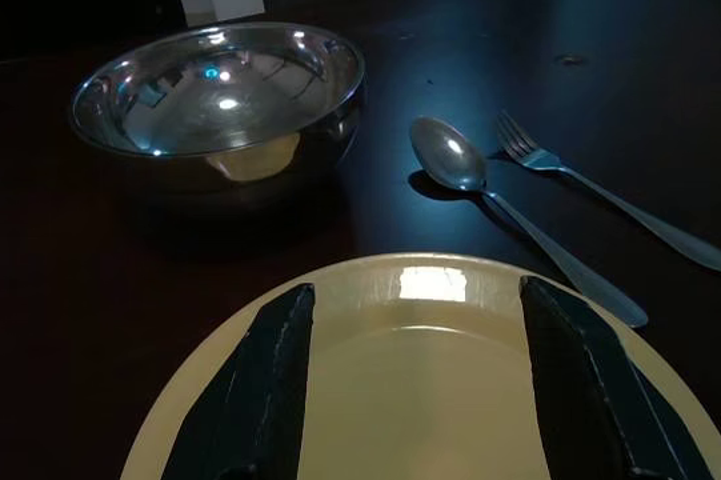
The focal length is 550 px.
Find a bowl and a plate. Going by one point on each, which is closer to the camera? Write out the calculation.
Bowl: at (223, 118), depth ≈ 35.0 cm
Plate: at (424, 452), depth ≈ 20.9 cm
Comparison: 20.9 < 35.0
Closer to the camera: plate
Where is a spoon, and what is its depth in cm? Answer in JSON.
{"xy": [451, 159], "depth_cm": 33.1}
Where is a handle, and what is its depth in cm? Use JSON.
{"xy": [584, 278], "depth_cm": 27.0}
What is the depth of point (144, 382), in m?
0.242
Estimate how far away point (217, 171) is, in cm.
27.0
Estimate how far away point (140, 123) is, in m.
0.326
